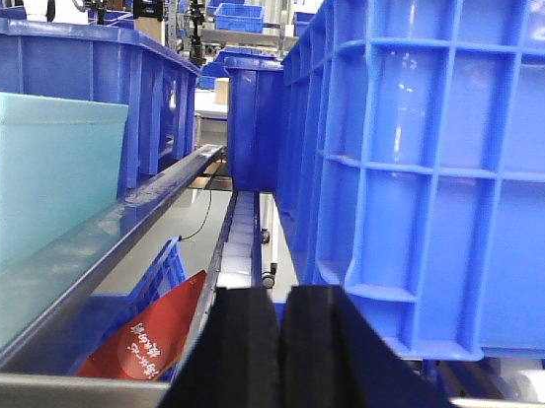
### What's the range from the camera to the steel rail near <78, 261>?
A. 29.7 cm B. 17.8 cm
A. 29.7 cm

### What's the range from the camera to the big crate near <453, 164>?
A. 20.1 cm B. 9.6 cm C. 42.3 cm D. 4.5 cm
A. 20.1 cm

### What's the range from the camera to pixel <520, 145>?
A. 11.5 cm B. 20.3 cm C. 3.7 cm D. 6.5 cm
B. 20.3 cm

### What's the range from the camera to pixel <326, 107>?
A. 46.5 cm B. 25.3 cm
B. 25.3 cm

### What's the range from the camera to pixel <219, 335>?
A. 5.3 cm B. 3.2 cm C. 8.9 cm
C. 8.9 cm

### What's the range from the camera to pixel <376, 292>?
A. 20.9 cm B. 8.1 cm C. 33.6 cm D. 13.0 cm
A. 20.9 cm

